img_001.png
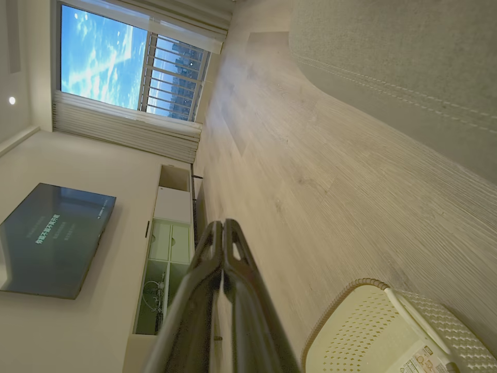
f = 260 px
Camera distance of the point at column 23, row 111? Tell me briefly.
Approximately 3.1 meters.
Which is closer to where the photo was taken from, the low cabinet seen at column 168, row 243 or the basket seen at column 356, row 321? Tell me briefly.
The closer one is the basket.
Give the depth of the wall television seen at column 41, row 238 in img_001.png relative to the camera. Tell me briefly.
Looks like 1.7 meters.
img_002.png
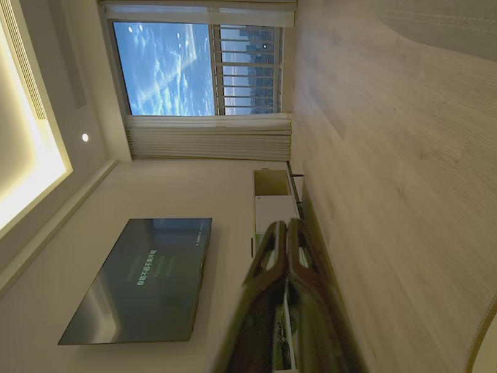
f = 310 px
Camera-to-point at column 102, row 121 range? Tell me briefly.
Depth: 4.0 meters.
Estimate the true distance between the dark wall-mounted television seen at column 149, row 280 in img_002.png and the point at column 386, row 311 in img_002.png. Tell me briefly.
Somewhere around 1.6 meters.
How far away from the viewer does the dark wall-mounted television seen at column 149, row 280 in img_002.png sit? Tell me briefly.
I'd estimate 2.2 meters.
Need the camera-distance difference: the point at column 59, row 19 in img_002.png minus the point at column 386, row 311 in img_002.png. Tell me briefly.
By about 2.3 meters.
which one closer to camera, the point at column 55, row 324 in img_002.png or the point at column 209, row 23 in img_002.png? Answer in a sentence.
The point at column 55, row 324 in img_002.png is the nearer one.
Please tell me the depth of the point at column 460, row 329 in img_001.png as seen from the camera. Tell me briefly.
0.4 meters.
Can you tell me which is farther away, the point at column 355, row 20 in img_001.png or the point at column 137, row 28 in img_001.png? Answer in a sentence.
The point at column 137, row 28 in img_001.png is the farther one.
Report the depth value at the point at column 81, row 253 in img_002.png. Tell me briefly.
Around 2.7 meters.
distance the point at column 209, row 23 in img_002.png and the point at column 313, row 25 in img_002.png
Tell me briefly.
Best guess: 1.6 meters.
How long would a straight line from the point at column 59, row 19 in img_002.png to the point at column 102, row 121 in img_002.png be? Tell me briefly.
Around 1.2 meters, point to point.
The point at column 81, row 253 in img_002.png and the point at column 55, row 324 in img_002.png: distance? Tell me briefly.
It comes to 0.7 meters.
